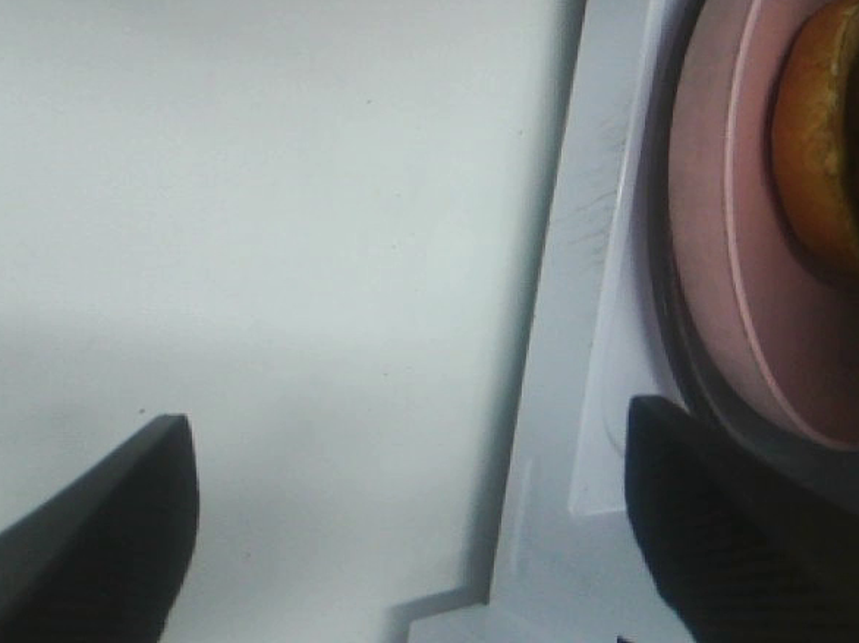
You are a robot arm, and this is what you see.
Query: Which way should the camera pan to push the burger out of the frame as quickly as possible: left or right? Answer in JSON.
Result: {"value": "left"}
Query: Would an arrow drawn from the gripper pointing toward the burger aim to the left or right? Answer in JSON.
Result: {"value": "right"}
